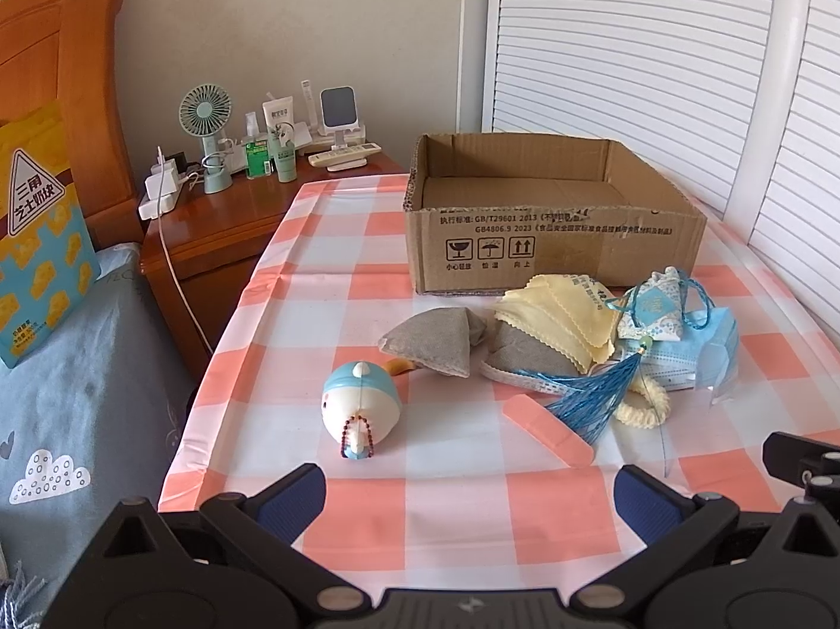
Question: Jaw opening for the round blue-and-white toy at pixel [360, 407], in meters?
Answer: about 0.045 m

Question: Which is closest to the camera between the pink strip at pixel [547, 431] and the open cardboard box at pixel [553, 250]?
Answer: the pink strip

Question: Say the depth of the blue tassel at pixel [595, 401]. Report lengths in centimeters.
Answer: about 26.6 cm

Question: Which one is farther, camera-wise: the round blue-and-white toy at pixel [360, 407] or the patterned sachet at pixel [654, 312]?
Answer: the patterned sachet

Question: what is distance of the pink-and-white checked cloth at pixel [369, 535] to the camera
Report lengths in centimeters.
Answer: about 21.1 cm

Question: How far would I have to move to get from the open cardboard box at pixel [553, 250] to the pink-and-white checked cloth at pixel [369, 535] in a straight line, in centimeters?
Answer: about 24.5 cm

